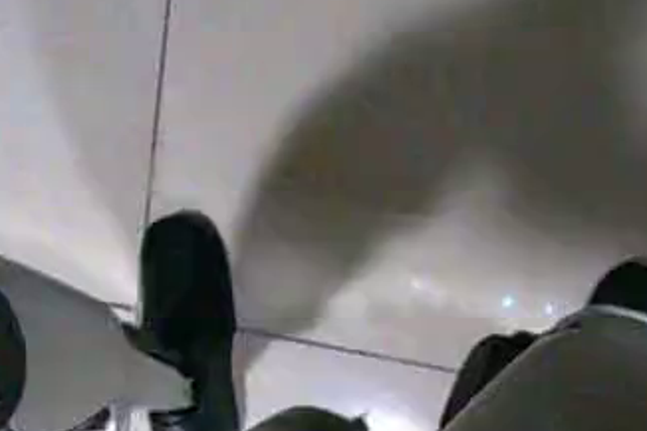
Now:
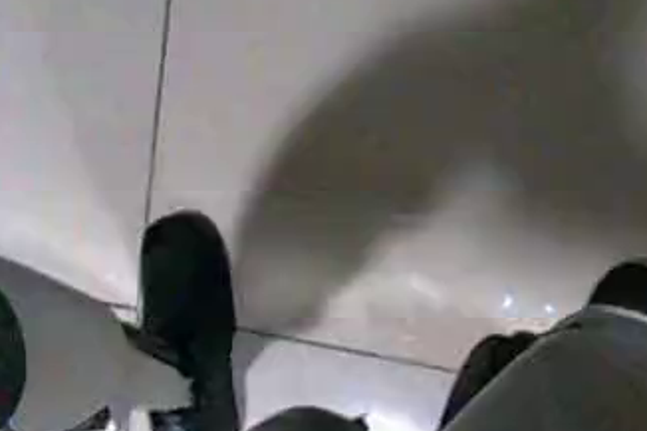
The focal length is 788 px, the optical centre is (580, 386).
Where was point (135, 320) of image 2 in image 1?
[135, 320]
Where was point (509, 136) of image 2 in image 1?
[508, 135]
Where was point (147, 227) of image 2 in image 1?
[147, 227]
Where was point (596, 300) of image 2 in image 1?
[596, 300]
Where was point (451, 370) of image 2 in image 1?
[451, 370]
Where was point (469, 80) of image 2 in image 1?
[468, 80]
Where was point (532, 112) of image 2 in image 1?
[532, 111]
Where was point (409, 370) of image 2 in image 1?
[410, 370]
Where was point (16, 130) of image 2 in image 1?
[16, 130]
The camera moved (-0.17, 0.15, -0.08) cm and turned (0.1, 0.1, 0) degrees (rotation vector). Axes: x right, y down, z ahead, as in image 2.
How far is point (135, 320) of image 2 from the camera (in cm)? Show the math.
Match in image 1: (135, 320)
Lens distortion: small
Without the rotation = (135, 320) rotated by (-0.1, -0.1, 0) degrees = (133, 321)
Parallax in x = 133 − 135 = -2 px, too small to triangulate
Estimated depth ≈ 61.5 cm
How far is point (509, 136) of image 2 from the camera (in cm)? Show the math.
Match in image 1: (508, 135)
Lens distortion: small
Without the rotation = (508, 135) rotated by (-0.1, -0.1, 0) degrees = (507, 136)
Parallax in x = 507 − 509 = -2 px, too small to triangulate
Estimated depth ≈ 55.6 cm
